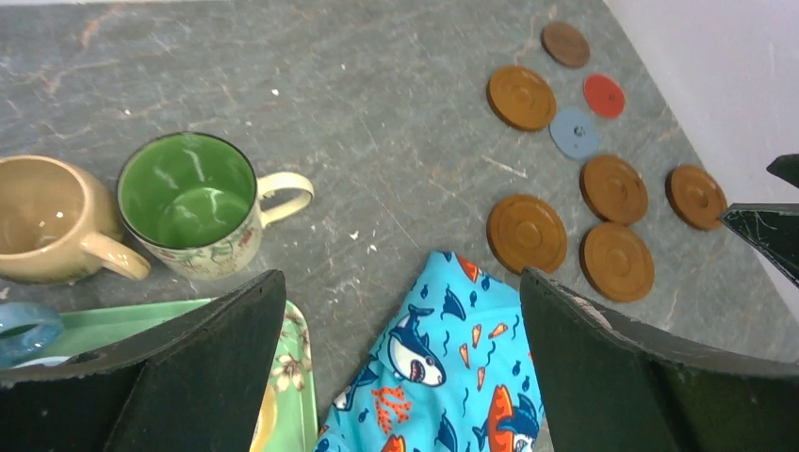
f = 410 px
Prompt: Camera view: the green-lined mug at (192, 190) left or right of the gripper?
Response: left

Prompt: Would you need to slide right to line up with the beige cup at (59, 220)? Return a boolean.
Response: False

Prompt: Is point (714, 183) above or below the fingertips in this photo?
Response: Above

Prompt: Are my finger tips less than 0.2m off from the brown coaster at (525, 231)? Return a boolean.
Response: False

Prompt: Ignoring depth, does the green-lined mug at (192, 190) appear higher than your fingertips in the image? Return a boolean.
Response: True

